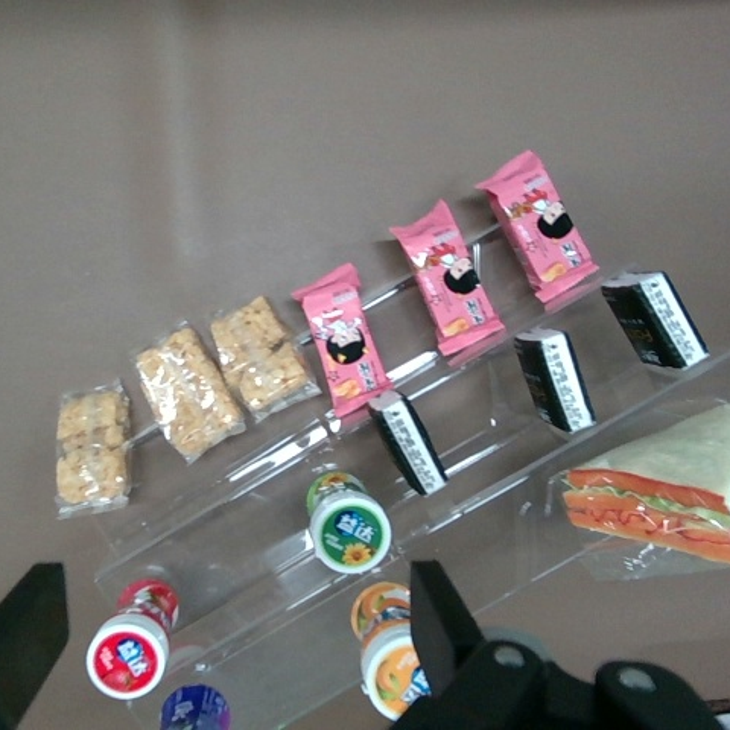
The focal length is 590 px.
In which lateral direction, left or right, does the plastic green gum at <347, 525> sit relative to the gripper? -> Right.
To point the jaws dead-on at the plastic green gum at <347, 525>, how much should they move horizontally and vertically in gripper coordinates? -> Right 0.055 m, down 0.089 m.
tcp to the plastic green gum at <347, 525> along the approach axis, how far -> 0.242 m.
